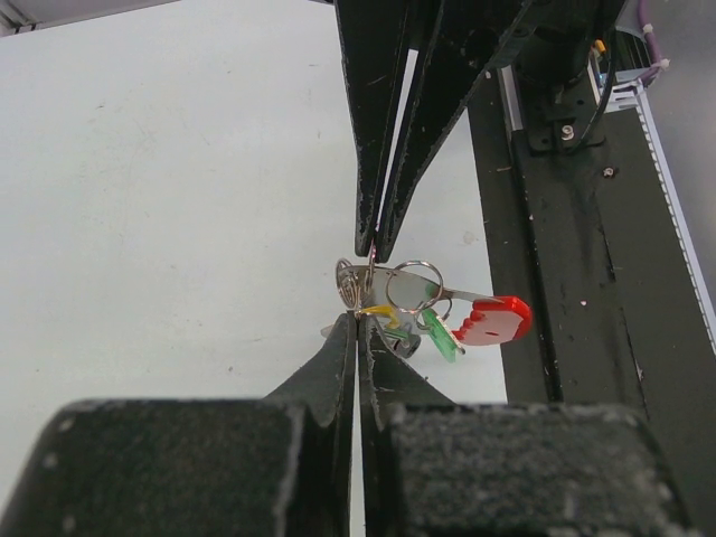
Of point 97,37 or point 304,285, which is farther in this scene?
point 97,37

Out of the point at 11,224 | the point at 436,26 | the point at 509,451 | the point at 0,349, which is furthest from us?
the point at 11,224

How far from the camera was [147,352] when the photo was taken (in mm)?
434

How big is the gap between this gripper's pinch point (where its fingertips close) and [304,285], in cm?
28.4

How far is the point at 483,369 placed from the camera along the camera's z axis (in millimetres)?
370

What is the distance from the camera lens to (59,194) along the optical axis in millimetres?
530

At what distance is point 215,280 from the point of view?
0.450 meters

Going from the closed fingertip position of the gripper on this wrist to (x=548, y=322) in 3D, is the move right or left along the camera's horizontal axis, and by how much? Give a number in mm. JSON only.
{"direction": "right", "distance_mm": 162}

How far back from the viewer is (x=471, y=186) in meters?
0.435

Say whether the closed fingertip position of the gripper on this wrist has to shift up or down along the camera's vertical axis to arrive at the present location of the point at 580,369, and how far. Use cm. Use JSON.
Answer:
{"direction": "down", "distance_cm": 6.2}

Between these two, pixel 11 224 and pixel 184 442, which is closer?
pixel 184 442

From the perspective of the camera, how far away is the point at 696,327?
1.146ft

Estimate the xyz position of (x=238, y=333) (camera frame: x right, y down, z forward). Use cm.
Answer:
(-11.9, 6.0, 42.3)

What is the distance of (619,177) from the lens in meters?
0.405

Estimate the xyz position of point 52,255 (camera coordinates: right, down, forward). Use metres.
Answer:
(-0.357, -0.019, 0.499)

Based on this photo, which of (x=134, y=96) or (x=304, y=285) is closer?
(x=304, y=285)

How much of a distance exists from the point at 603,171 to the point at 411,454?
45.1 centimetres

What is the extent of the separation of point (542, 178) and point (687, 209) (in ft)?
0.413

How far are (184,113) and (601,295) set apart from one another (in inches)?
19.95

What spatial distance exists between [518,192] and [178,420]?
439 millimetres

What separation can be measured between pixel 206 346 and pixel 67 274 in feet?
0.659

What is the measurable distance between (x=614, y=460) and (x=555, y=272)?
0.387 m

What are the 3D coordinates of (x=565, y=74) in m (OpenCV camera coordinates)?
(0.199, -0.193, 0.424)

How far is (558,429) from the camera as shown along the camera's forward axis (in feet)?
0.109

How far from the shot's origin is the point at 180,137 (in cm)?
52.7

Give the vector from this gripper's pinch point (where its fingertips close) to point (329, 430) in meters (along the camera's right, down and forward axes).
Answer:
(-0.001, -0.001, -0.104)

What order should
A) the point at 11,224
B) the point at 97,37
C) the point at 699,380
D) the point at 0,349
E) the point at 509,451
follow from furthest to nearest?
the point at 97,37, the point at 11,224, the point at 0,349, the point at 699,380, the point at 509,451
